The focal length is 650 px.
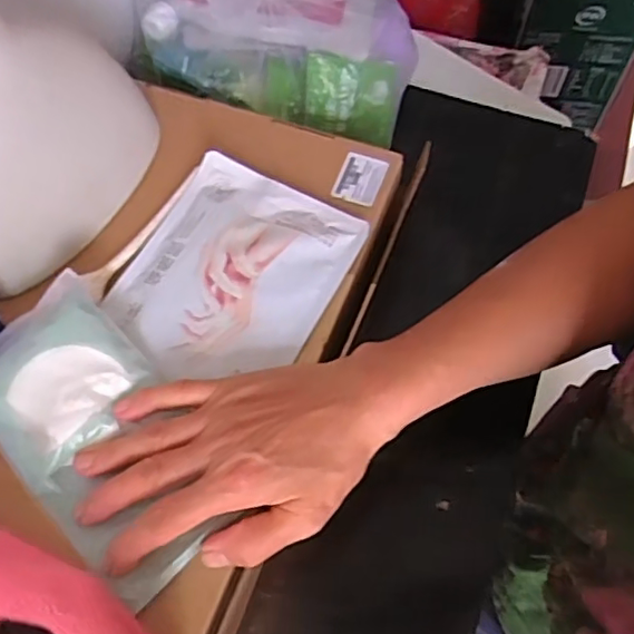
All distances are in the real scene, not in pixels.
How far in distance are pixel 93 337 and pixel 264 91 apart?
10.33 inches

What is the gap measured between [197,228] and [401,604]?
0.280 metres

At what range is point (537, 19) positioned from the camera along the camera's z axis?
70.5cm

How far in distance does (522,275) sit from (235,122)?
0.241 meters

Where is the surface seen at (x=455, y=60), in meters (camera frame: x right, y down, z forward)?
(0.131, -0.240, 0.635)

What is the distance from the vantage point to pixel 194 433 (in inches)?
13.82

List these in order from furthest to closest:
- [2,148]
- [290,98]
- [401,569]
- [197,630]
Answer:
[290,98] → [401,569] → [2,148] → [197,630]

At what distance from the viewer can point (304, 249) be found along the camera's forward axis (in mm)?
429

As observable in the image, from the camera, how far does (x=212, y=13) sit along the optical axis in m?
0.523

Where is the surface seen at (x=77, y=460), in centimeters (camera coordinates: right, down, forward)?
(-13.3, 8.1, 35.8)

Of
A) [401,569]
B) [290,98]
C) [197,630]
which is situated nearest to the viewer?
[197,630]

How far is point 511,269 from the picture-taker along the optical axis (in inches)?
15.14

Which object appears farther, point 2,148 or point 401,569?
point 401,569

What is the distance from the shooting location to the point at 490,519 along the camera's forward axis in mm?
430

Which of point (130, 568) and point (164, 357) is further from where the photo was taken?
point (164, 357)

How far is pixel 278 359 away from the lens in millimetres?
397

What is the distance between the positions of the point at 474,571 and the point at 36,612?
0.267m

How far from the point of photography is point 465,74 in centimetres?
62.7

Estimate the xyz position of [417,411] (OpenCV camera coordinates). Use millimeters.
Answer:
(56, 53, 355)

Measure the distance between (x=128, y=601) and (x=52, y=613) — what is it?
0.142 feet

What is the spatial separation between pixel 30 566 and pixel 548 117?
1.769 feet

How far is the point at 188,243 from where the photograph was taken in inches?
16.97

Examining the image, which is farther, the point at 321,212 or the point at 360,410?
the point at 321,212
